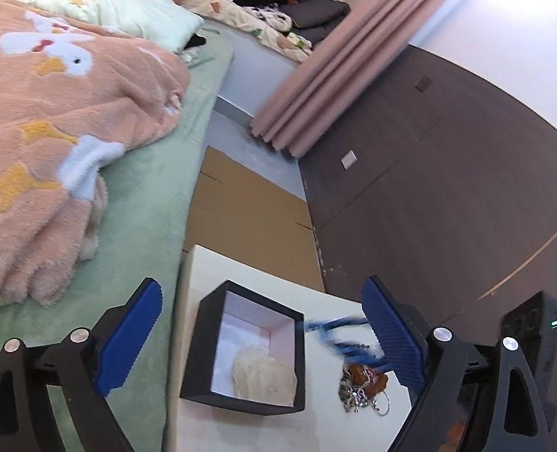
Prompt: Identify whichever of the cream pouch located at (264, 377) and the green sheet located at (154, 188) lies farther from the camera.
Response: The green sheet

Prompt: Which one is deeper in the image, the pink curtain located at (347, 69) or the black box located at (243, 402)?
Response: The pink curtain

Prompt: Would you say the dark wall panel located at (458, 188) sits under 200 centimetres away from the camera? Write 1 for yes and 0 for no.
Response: 1

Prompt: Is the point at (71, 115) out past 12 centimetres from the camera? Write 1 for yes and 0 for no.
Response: 1

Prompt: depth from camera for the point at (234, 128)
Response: 166.1 centimetres

